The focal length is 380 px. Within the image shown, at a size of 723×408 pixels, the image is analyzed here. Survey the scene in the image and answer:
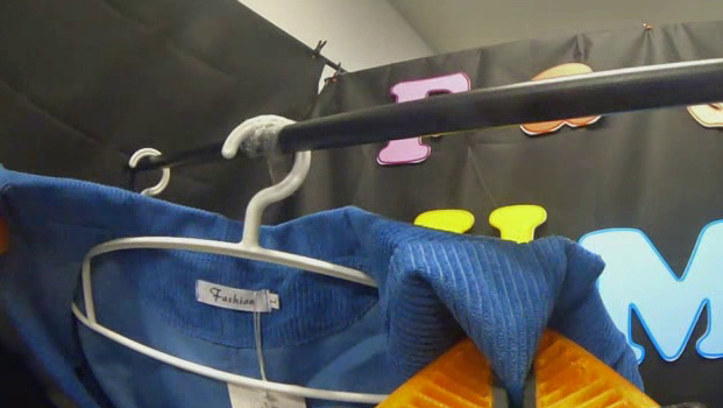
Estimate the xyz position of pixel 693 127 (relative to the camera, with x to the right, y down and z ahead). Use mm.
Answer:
(664, -163, 520)

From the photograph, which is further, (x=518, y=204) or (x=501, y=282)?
(x=518, y=204)

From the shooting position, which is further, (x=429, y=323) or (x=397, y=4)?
(x=397, y=4)

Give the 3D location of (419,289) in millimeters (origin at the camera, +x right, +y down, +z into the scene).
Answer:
(18, 32, 121)

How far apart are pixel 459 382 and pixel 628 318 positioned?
0.571m

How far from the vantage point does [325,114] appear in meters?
1.253

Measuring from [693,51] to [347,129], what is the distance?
986mm

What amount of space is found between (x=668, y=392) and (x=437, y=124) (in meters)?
0.638

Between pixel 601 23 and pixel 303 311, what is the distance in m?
2.485

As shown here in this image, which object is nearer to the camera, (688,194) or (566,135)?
(688,194)

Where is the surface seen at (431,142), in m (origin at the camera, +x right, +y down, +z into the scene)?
(0.181, -0.181, 0.952)

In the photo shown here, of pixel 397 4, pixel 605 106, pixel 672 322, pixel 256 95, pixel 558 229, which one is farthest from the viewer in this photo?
pixel 397 4

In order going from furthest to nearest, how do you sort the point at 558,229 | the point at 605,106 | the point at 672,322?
the point at 558,229 > the point at 672,322 > the point at 605,106

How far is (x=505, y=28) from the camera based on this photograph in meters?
2.103

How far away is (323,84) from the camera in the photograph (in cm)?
138.7

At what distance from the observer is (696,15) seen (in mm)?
1257

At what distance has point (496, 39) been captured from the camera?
2.231 m

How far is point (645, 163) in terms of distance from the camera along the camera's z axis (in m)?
0.570

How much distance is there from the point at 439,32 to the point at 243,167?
197.3 centimetres

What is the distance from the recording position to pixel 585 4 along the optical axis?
162.3 cm

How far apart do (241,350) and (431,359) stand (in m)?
0.150

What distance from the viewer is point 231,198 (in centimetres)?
110.3

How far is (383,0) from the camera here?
2.195 m
